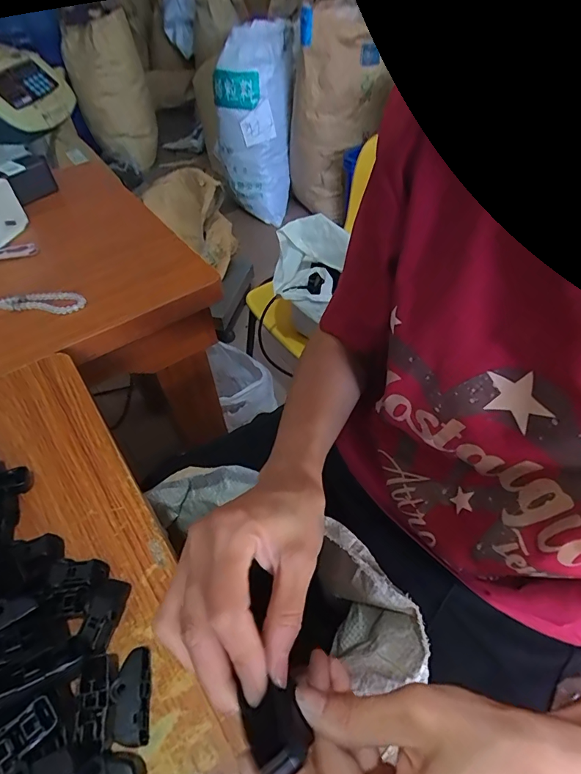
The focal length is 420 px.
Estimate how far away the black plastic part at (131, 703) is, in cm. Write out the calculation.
Endpoints: (133, 649), (132, 748)
Real size ~ 5.8 cm
Size in the image = sqrt((133 - 132)**2 + (748 - 649)**2) = 99 px
Depth = focal length * real size / size in the image = 420 * 5.8 / 99 = 24.6 cm
